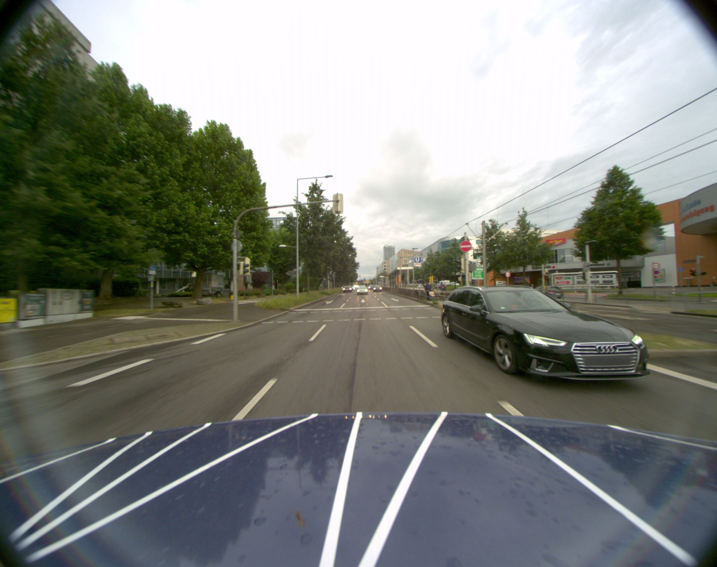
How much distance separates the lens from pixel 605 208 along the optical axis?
87.1ft

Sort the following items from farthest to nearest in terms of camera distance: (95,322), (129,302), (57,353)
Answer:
(129,302)
(95,322)
(57,353)

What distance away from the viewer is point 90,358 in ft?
21.2

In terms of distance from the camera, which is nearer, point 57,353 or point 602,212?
point 57,353

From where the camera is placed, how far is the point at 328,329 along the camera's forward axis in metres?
9.72

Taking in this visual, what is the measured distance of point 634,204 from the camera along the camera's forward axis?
2541 cm

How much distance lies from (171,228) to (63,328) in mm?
9937

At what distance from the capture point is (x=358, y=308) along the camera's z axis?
58.9ft

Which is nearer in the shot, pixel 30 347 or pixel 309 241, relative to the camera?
pixel 30 347

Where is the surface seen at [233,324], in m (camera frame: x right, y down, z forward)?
(-5.82, 1.75, 11.61)

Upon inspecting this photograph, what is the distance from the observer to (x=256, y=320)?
13068 millimetres

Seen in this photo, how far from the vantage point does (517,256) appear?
39.8 m

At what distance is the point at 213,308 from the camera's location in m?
17.6

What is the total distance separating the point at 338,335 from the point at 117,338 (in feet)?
24.2

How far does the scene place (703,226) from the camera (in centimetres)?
4032

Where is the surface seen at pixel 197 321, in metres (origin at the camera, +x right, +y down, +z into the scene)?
(-7.80, 1.70, 12.11)

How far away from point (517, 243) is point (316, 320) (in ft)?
133

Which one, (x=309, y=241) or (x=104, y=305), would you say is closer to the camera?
(x=104, y=305)

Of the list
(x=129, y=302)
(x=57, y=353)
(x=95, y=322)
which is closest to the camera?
(x=57, y=353)

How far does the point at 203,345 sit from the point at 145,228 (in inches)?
520

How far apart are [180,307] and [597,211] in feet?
132

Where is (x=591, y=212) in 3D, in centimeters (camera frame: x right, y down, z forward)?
(2551, -813, 2775)

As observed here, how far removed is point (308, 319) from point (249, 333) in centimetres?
358
